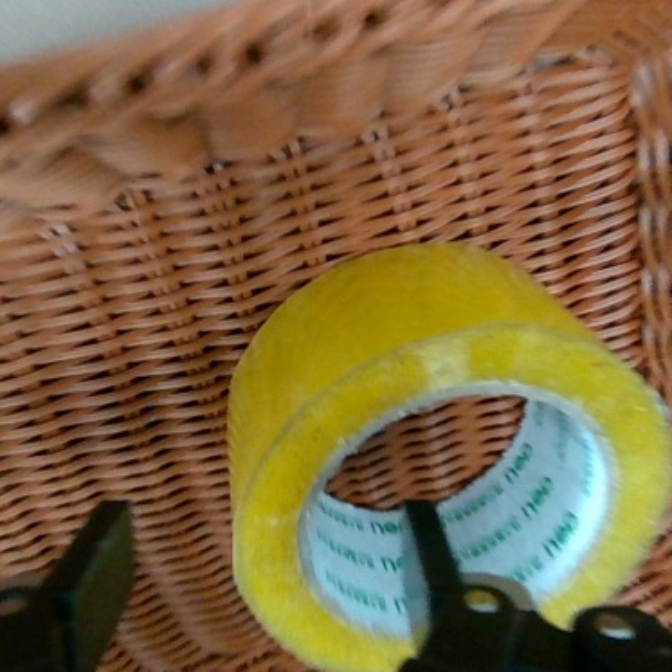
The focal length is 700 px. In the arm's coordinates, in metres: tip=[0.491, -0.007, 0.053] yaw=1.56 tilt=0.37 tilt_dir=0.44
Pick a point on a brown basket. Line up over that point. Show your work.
Brown basket: pixel (6, 278)
Going straight down, the gripper lands at: (266, 533)
Gap right in the image ≈ -0.059 m
Gap up in the image ≈ 0.051 m
Image right, in the arm's axes = (cos(yaw), sin(yaw)) = (cos(1.56), sin(1.56)) = (0.011, 1.000)
Image up, in the arm's axes = (-sin(yaw), cos(yaw)) = (-1.000, 0.011)
Move = gap right * image right + gap up * image up = -0.059 * (0.011, 1.000) + 0.051 * (-1.000, 0.011) = (-0.052, -0.058) m
Target = tip + move = (0.491, -0.007) + (-0.052, -0.058) = (0.439, -0.065) m
Distance to move = sqrt((-0.052)^2 + (-0.058)^2) = 0.078 m
Already lined up (within 0.02 m)? 0.078 >= 0.02, so no
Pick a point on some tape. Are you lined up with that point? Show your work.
Tape: pixel (409, 328)
Going straight down, the gripper lands at: (266, 533)
Gap right in the image ≈ 0.033 m
Gap up in the image ≈ 0.051 m
Image right, in the arm's axes = (cos(yaw), sin(yaw)) = (cos(1.56), sin(1.56)) = (0.011, 1.000)
Image up, in the arm's axes = (-sin(yaw), cos(yaw)) = (-1.000, 0.011)
Move = gap right * image right + gap up * image up = 0.033 * (0.011, 1.000) + 0.051 * (-1.000, 0.011) = (-0.051, 0.034) m
Target = tip + move = (0.491, -0.007) + (-0.051, 0.034) = (0.440, 0.027) m
Distance to move = sqrt((-0.051)^2 + 0.034^2) = 0.061 m
Lined up (within 0.02 m)? 0.061 >= 0.02, so no
